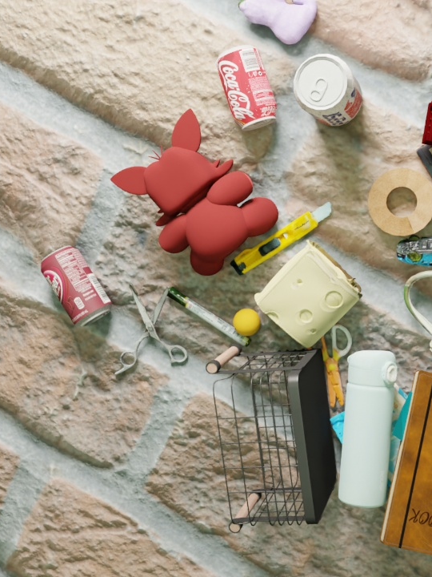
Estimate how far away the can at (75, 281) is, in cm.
110.7
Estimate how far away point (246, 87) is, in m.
0.997
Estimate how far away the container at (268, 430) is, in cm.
102.4
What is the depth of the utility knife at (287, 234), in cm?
107.2
